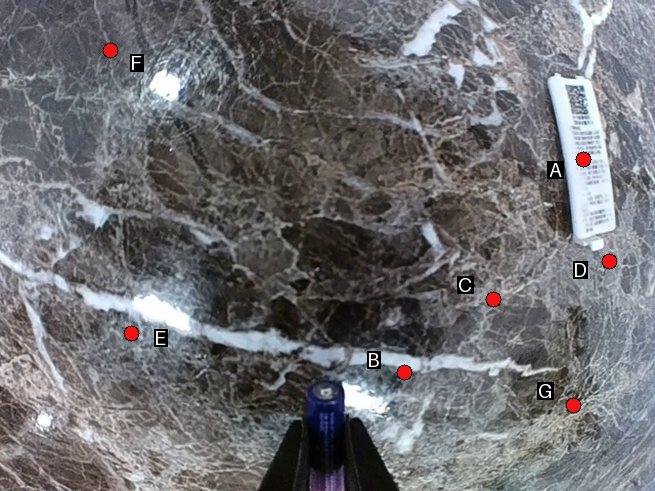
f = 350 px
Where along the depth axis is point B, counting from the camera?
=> 10.5 cm
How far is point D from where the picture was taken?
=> 11.0 cm
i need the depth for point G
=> 12.5 cm
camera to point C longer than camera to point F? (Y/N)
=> Y
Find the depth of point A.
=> 9.4 cm
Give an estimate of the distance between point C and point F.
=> 13.8 cm
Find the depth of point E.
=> 9.1 cm
